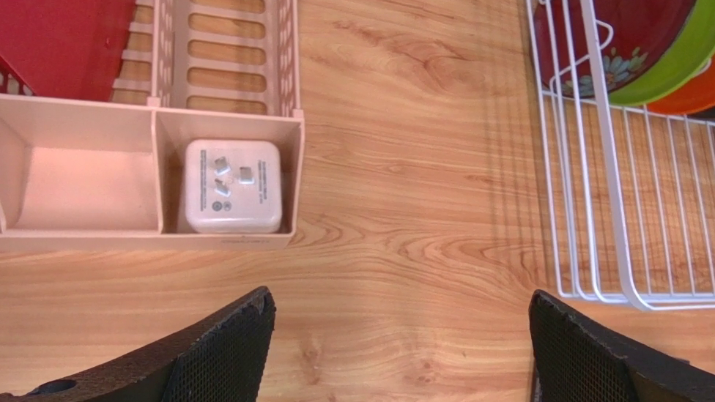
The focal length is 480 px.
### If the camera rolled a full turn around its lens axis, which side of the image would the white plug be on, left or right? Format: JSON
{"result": "left"}

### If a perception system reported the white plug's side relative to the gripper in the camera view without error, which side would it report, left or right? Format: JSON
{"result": "left"}

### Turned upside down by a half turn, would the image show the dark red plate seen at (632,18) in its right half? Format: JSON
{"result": "no"}

